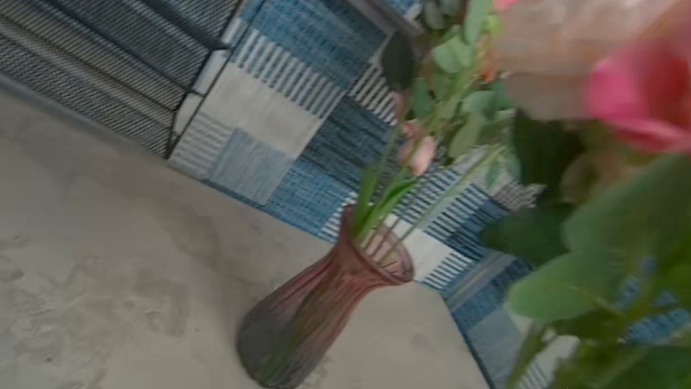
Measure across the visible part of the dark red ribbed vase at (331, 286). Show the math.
Actual size: about 22.6 cm
Endpoints: (244, 368), (391, 231)
Size in the image = sqrt((391 - 244)^2 + (368 - 231)^2) = 201 px
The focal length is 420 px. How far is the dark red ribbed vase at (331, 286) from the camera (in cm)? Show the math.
Distance = focal length * actual size / size in the image = 420 * 22.6 / 201 = 47.2 cm
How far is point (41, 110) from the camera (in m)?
0.599
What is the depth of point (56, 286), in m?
0.425
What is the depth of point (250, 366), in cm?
49.0
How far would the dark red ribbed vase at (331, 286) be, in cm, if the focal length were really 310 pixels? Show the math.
Distance = focal length * actual size / size in the image = 310 * 22.6 / 201 = 34.9 cm
